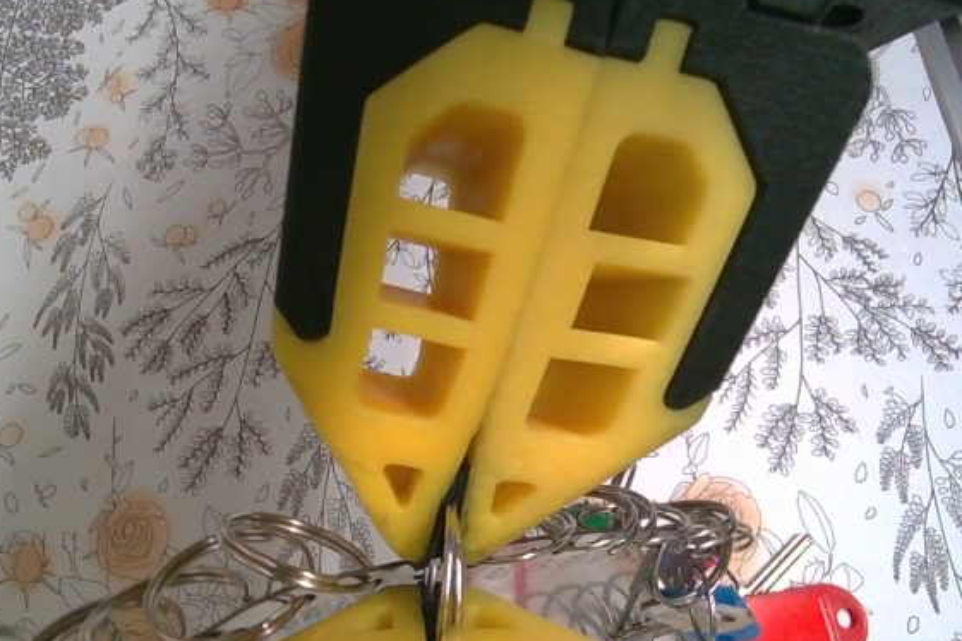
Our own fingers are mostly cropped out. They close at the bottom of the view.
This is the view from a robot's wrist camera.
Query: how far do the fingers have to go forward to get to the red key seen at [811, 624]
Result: 7.6 centimeters
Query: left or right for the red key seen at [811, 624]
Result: right
